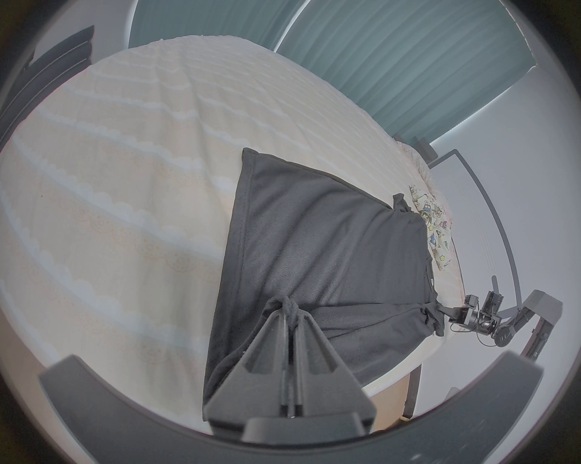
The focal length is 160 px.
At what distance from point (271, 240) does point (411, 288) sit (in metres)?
0.34

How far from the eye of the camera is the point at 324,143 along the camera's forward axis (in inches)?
12.45

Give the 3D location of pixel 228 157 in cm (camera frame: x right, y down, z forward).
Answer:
(-7.5, -9.1, 17.5)

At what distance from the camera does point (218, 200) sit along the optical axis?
150mm

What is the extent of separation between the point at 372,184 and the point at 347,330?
34.4cm

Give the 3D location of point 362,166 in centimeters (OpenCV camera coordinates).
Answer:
(19.2, -17.3, 37.4)

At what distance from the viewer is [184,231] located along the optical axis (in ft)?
0.41

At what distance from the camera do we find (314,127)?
0.33 metres

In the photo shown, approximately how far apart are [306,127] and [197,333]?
0.39 metres

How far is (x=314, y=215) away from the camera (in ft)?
0.66

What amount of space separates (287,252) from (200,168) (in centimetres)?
13.1

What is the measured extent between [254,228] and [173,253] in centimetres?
7.7

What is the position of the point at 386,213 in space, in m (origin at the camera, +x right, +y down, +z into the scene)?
(0.224, -0.044, 0.326)

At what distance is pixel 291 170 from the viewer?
0.687ft

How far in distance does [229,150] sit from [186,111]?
0.322 ft

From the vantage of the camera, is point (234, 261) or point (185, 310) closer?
point (185, 310)

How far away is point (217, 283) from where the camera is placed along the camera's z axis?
0.403 feet

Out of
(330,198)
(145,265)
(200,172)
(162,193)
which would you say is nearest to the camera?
(145,265)

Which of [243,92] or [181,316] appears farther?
[243,92]

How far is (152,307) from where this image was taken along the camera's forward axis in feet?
0.29

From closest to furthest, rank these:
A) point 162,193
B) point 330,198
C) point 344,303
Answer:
point 162,193
point 344,303
point 330,198

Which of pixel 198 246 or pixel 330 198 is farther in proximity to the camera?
pixel 330 198

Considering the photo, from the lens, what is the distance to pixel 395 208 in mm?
373
